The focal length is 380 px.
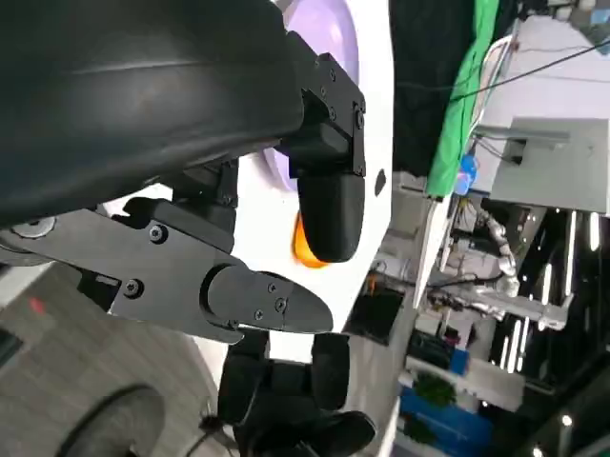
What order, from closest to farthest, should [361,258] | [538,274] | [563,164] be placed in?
[361,258], [563,164], [538,274]

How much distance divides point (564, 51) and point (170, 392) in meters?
2.383

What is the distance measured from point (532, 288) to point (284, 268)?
526.7 centimetres

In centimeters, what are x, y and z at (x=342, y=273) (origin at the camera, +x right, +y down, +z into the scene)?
(5.7, 7.8, 66.6)

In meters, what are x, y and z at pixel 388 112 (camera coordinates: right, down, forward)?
(0.141, -0.212, 0.676)

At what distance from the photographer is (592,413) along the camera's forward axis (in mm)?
3465

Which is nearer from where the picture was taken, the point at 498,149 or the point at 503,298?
the point at 498,149

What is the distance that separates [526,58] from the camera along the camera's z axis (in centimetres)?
187.2

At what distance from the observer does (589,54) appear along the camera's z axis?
5.841 ft

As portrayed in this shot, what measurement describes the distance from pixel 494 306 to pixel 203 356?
8.059 feet

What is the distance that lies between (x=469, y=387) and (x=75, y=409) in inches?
190.78

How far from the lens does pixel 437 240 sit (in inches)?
59.63

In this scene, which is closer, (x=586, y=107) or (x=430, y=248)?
(x=430, y=248)

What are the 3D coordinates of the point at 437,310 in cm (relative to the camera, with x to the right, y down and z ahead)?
(175.8, 112.2, 516.2)

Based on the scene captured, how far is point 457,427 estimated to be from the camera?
15.581ft

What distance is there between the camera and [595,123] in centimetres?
144.4

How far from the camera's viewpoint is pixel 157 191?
9.70 inches

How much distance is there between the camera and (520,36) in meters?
1.801

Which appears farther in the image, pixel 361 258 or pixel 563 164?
pixel 563 164

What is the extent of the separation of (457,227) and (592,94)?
1.347 m

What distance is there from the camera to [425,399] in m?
5.000

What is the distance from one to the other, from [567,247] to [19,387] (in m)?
5.103

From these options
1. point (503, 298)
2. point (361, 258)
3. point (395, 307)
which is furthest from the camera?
point (395, 307)
